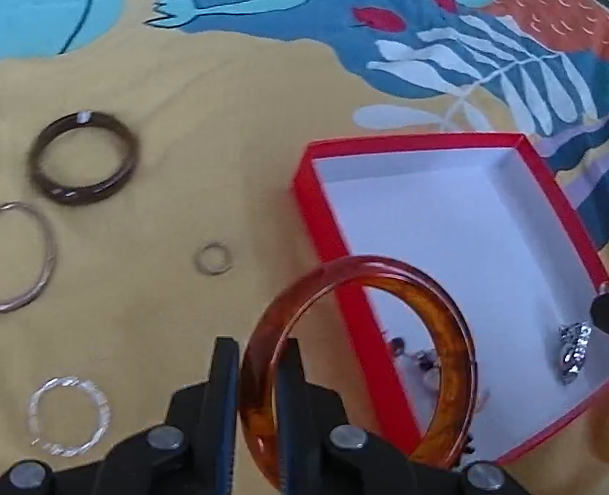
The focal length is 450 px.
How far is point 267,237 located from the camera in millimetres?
267

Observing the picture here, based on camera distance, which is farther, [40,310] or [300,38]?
[300,38]

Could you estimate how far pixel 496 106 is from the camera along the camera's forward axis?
39.8 cm

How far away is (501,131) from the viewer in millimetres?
382

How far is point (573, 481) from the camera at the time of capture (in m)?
0.223

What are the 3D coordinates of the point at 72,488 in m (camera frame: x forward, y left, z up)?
(0.062, 0.039, -0.043)

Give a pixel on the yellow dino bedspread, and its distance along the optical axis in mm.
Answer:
[191,107], 308 mm

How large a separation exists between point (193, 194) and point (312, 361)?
125 mm

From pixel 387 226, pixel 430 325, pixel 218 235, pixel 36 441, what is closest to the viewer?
pixel 430 325

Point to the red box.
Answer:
(549, 187)

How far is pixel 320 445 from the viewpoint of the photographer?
0.255 ft

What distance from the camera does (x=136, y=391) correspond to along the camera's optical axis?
201 mm

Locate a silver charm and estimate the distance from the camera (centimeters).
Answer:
(575, 352), 26.6 centimeters

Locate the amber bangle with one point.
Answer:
(447, 363)

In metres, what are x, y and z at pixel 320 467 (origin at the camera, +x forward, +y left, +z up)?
(0.074, -0.004, -0.039)

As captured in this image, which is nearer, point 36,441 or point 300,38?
point 36,441

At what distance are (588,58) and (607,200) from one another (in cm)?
26.2

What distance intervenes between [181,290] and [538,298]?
0.816 ft

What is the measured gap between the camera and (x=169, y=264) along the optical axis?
244mm

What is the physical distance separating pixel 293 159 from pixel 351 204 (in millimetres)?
50

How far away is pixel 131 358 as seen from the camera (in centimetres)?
20.9
